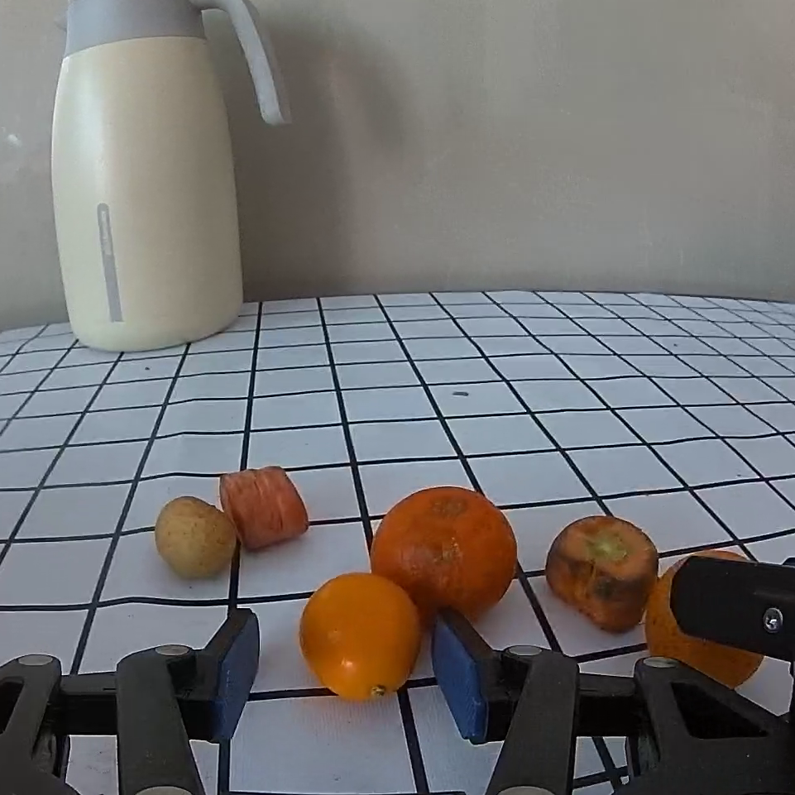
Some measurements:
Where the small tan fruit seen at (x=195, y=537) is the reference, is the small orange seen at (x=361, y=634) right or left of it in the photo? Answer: Right
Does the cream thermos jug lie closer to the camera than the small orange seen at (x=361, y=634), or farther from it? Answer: Farther
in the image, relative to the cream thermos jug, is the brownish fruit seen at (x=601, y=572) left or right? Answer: Right
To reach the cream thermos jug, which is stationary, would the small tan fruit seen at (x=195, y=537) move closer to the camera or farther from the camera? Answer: Farther
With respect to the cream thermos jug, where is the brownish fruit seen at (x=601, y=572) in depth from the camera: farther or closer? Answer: Closer
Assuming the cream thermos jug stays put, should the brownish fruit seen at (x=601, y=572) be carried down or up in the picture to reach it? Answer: Up
